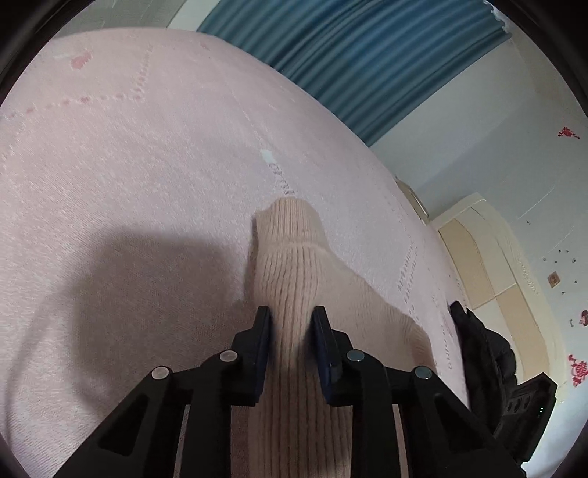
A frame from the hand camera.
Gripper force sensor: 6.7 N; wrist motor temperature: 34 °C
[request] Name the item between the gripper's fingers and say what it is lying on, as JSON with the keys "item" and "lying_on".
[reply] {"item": "piece of soft fabric", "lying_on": "bedspread"}
[request] Guess how far the ribbed beige knitted garment at pixel (290,265) is from the lens.
[reply] approx. 14.3 centimetres
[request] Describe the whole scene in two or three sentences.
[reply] A black two-fingered gripper is at a beige piece of fabric on a pale pink bedspread. Beyond the bed are a blue curtain, a cream padded panel and a pale wall with small red decorations. A dark shadow falls across the bedspread on the left.
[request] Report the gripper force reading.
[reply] 6.7 N
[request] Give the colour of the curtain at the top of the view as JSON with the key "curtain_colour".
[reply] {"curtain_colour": "blue"}
[request] In the actual world, the surface at (270,147) is how far from the pink woven bedspread at pixel (129,191)?
[reply] approx. 23.2 centimetres
